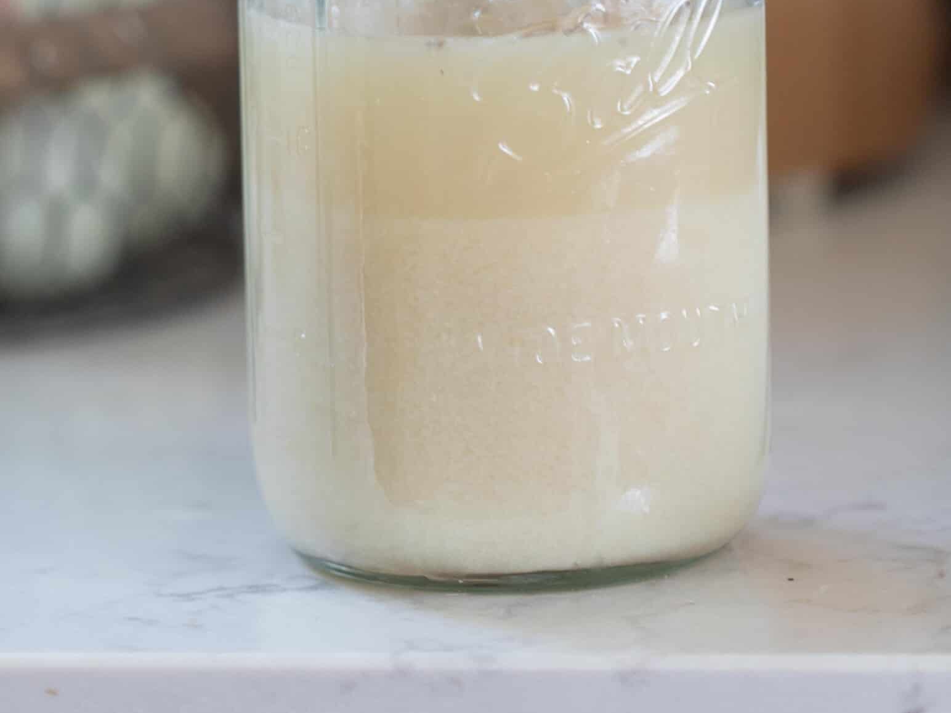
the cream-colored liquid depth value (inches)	23
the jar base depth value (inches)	24
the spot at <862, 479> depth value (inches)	27
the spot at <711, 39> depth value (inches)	24
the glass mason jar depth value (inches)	23
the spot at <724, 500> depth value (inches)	24
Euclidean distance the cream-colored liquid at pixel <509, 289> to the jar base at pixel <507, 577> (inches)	2
